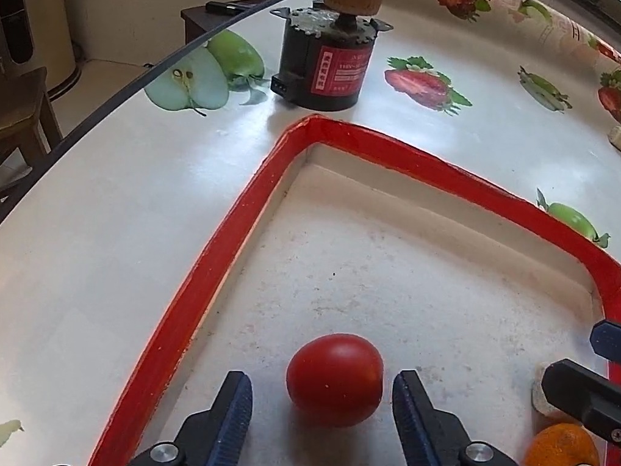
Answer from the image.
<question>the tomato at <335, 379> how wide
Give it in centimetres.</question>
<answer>3.2 centimetres.</answer>
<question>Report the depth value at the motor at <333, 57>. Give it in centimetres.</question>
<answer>19.2 centimetres.</answer>
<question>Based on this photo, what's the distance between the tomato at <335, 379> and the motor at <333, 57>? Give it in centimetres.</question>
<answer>18.0 centimetres.</answer>
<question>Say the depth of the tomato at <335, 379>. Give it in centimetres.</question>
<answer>11.2 centimetres.</answer>
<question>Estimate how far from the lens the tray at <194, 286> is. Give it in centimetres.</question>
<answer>12.1 centimetres.</answer>
